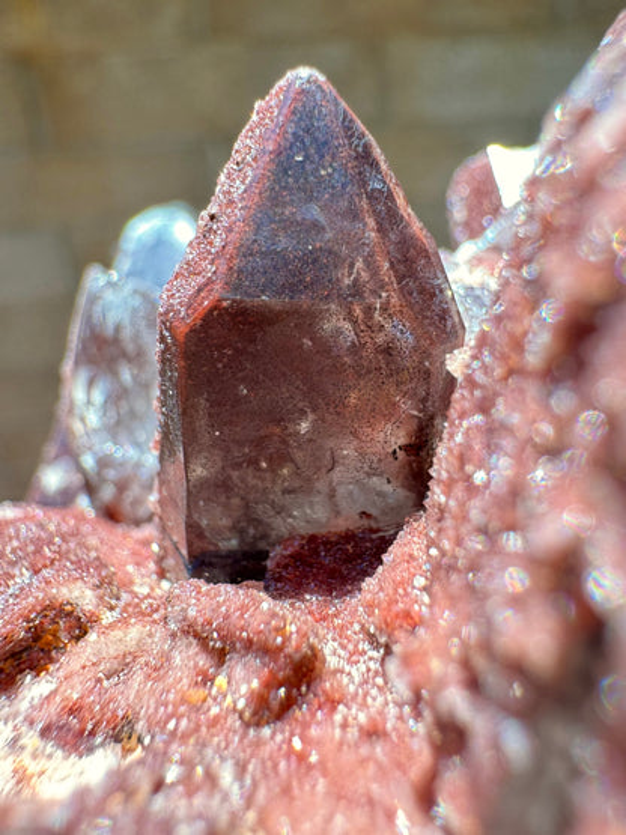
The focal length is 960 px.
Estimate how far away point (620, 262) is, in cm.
3.3
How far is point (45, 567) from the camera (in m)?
0.04
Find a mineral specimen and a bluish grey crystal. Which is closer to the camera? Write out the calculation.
Mineral specimen: at (300, 340), depth ~ 4.1 cm
Bluish grey crystal: at (116, 369), depth ~ 6.3 cm
Depths: 4.1 < 6.3
Answer: mineral specimen
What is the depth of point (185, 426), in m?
0.04
